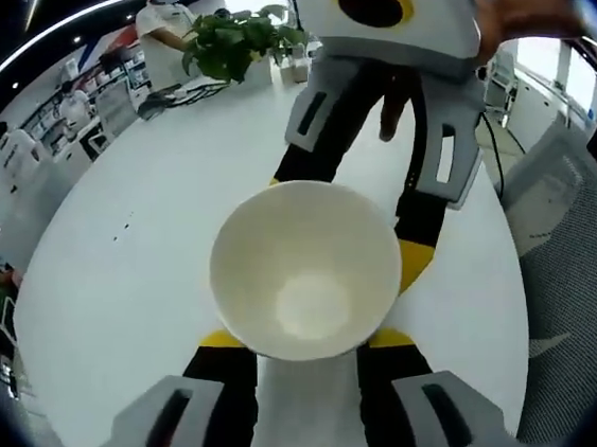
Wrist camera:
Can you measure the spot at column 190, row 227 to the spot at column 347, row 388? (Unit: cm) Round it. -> Just about 27 centimetres.
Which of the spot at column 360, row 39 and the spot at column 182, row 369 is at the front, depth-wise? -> the spot at column 360, row 39
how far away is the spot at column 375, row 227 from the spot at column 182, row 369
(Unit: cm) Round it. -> About 22 centimetres apart.
